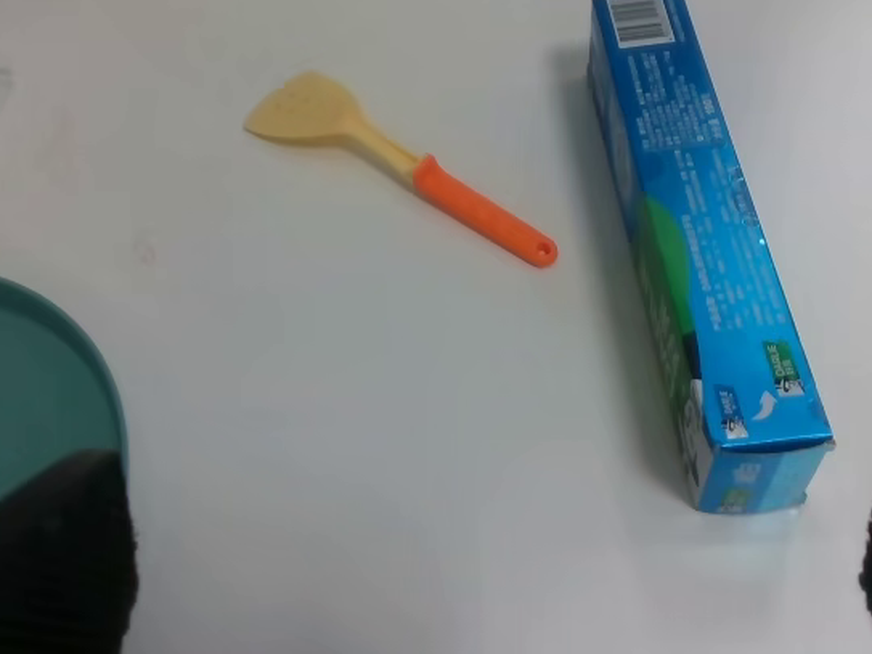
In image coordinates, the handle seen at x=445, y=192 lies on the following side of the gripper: left.
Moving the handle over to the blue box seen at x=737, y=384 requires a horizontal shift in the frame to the right.
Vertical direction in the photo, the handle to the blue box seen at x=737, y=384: down.
